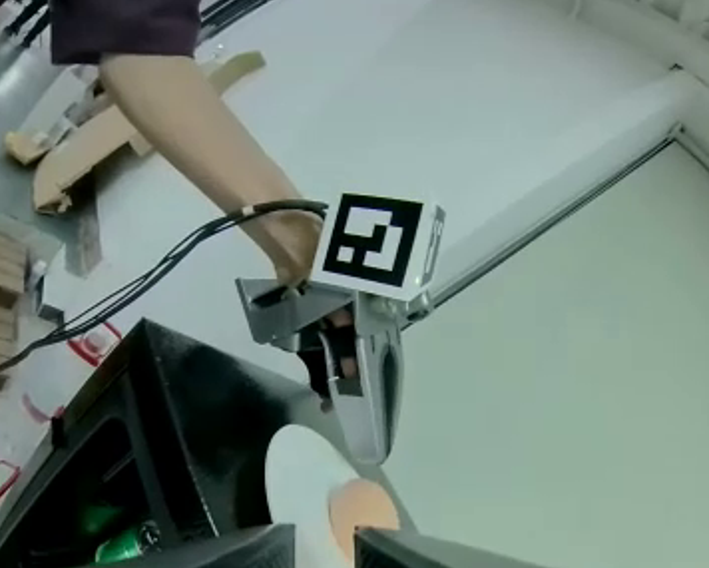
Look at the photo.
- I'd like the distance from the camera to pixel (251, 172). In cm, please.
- 24.7 cm.
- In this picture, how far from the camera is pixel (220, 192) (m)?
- 0.244 m.
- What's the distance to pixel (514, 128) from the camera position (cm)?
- 76.9 cm.
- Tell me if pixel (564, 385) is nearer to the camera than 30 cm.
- No.
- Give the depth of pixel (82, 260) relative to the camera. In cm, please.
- 126.3 cm.
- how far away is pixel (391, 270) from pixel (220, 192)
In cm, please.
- 16.3 cm.
